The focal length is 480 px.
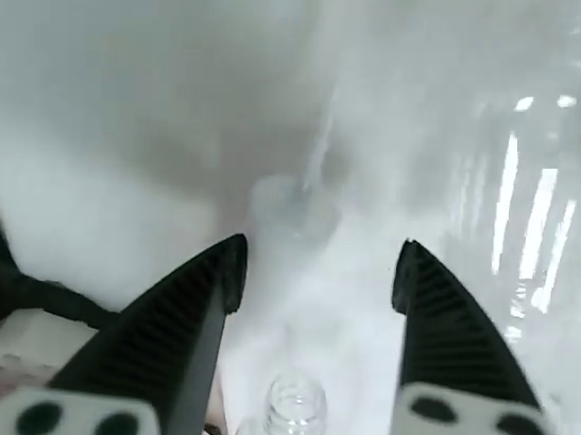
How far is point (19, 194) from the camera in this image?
0.451 feet

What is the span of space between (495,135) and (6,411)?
0.12 metres

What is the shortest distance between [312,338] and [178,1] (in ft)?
0.36

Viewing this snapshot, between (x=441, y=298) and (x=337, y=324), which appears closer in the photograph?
(x=441, y=298)

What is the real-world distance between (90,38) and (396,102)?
0.08 meters

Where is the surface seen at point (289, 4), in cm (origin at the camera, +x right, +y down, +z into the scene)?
(0.0, -4.9, 11.0)

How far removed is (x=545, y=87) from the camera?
0.385 feet

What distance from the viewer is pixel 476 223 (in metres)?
0.14

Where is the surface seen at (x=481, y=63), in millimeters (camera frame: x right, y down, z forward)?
(46, -37, 115)

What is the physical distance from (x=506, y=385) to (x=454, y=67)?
72mm

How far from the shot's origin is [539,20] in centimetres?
10.9

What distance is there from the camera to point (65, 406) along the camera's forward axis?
0.07 m

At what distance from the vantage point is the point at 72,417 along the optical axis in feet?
0.24

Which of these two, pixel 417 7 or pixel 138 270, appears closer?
pixel 417 7

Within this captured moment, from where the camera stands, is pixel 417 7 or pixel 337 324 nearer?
pixel 417 7

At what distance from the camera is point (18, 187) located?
13.6 cm

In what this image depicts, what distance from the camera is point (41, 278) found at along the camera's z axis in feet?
0.50
